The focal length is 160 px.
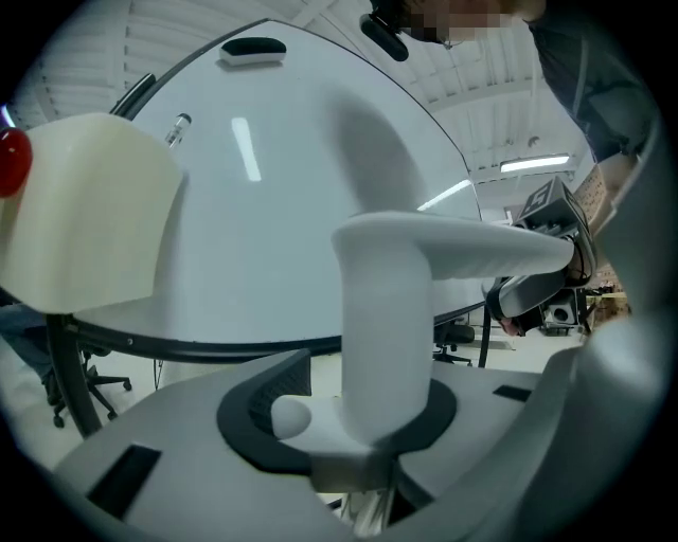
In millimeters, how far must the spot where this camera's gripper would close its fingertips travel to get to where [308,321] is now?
56

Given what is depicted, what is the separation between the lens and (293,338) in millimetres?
145

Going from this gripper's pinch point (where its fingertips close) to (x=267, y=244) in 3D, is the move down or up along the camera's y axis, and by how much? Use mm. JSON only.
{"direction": "up", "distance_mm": 73}

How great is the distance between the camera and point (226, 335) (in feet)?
0.380

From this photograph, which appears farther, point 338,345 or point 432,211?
point 432,211

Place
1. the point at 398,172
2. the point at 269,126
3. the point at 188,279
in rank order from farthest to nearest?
the point at 398,172 > the point at 269,126 > the point at 188,279

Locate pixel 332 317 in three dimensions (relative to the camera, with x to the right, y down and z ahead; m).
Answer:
(-0.002, 0.056, 0.168)

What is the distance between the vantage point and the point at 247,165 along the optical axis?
13.7cm

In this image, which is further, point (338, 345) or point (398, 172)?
point (398, 172)

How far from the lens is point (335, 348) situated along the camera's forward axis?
6.47 inches

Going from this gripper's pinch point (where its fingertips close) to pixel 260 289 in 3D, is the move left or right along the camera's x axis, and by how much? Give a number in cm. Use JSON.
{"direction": "left", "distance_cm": 7.4}

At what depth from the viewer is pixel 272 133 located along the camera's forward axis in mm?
153

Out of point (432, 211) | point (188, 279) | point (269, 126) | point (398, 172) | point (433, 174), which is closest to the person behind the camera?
point (188, 279)

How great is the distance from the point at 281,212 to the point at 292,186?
34mm

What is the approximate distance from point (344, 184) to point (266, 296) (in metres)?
0.166

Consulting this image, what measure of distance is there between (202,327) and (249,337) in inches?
1.61

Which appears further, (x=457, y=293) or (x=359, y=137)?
(x=457, y=293)

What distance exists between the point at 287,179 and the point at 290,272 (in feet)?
0.332

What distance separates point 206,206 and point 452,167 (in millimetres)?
813

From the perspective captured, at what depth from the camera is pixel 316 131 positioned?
18.4 cm

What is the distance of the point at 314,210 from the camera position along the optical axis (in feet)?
0.561

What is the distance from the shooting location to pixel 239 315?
0.124 meters

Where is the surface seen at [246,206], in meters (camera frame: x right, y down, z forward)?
(-0.082, -0.055, 0.135)

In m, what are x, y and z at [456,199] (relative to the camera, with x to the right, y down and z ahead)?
(0.420, -0.226, 0.448)

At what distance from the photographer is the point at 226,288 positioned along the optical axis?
12.1 cm

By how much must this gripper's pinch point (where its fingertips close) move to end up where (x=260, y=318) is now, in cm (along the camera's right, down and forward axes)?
(-7.4, -0.6, 2.3)

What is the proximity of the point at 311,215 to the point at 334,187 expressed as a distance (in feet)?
0.172
